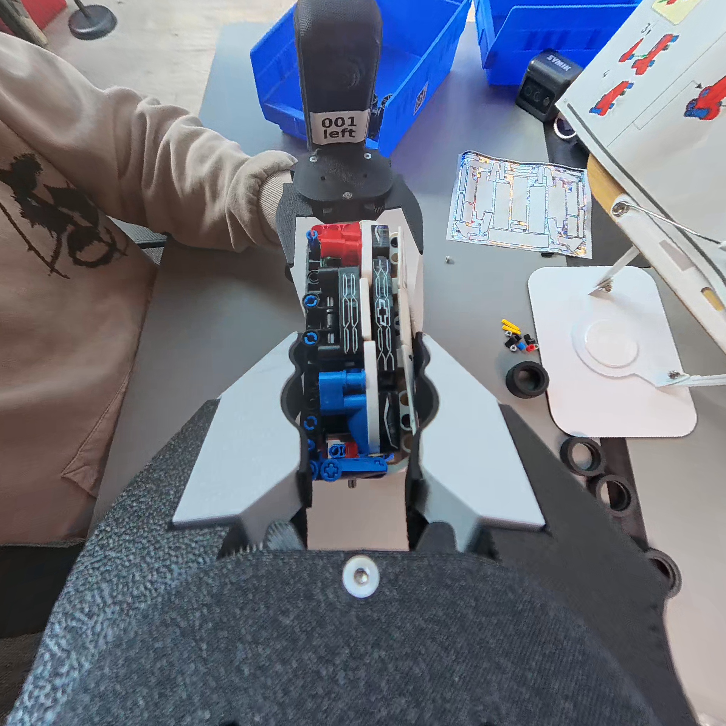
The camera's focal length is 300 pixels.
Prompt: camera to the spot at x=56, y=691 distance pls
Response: I'd estimate 4.1 cm.

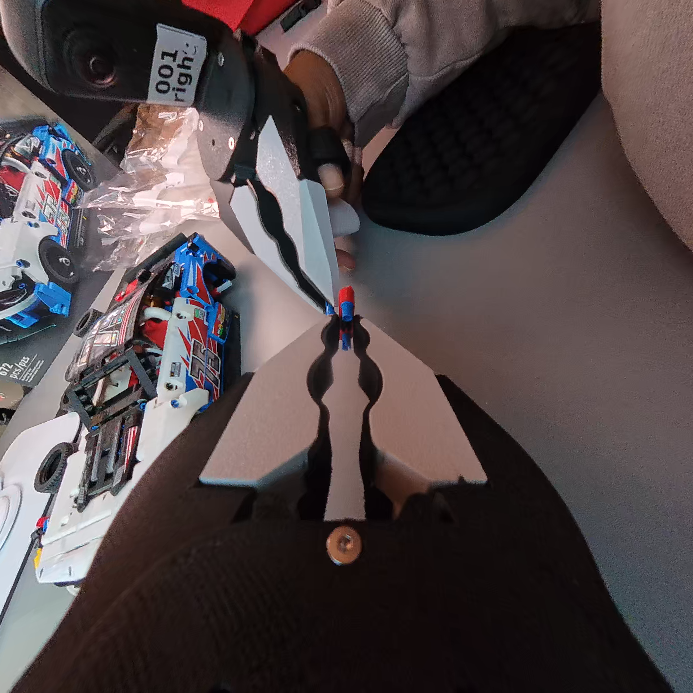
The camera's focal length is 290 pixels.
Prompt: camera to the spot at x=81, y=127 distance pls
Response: I'd estimate 77.3 cm.

